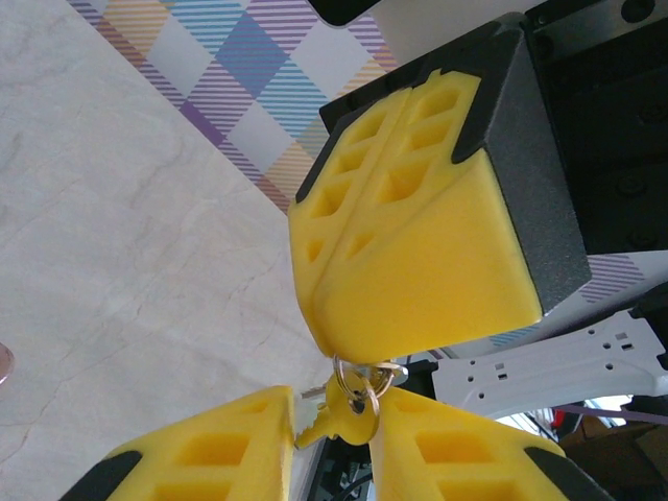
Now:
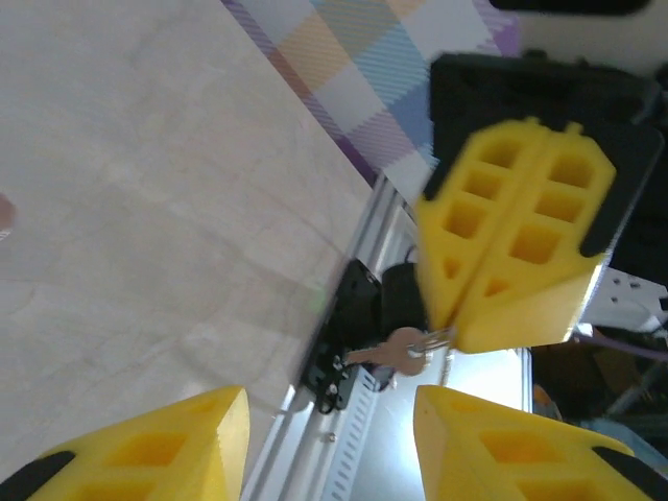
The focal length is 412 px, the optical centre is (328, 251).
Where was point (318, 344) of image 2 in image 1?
[323, 462]
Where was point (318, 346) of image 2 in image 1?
[323, 463]
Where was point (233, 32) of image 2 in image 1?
[223, 167]
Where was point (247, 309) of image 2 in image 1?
hidden
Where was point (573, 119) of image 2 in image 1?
moved
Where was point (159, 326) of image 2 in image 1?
hidden
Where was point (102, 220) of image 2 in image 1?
[99, 354]
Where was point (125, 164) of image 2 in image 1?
[123, 297]
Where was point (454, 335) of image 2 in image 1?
moved
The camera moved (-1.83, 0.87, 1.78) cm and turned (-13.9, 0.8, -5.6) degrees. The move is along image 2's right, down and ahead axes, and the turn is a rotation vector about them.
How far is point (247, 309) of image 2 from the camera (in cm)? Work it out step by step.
Match in image 1: hidden, so can't triangulate
Depth by eye ≈ 42.6 cm
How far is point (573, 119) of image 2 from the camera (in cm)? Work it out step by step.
Match in image 1: it moved, so can't triangulate
Depth by eye ≈ 11.4 cm
